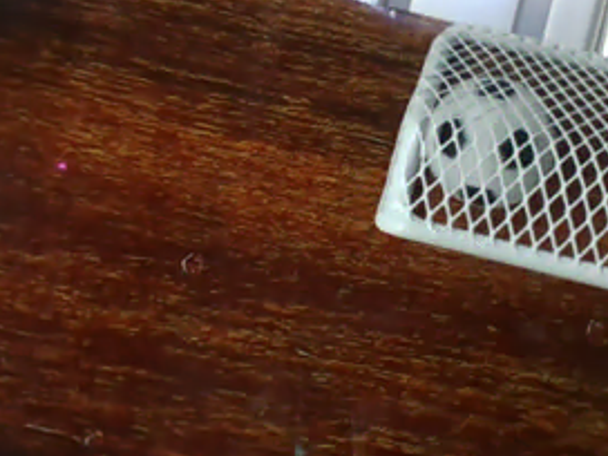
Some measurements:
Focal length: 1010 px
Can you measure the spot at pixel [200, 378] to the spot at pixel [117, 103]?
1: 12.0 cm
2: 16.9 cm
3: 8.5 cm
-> 3: 8.5 cm
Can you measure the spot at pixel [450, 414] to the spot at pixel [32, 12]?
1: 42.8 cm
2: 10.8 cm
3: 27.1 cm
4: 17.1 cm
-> 4: 17.1 cm
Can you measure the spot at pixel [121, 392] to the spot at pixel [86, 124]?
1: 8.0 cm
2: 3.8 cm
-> 1: 8.0 cm
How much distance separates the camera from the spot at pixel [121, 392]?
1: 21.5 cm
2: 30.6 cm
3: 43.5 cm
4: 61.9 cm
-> 2: 30.6 cm
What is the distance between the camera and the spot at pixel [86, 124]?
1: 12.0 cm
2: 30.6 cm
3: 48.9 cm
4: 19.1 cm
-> 2: 30.6 cm
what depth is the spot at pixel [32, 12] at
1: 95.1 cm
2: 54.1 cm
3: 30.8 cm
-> 3: 30.8 cm
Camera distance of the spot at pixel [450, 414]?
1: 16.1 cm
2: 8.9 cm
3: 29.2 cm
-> 3: 29.2 cm
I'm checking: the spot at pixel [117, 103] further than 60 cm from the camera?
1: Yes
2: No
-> 2: No
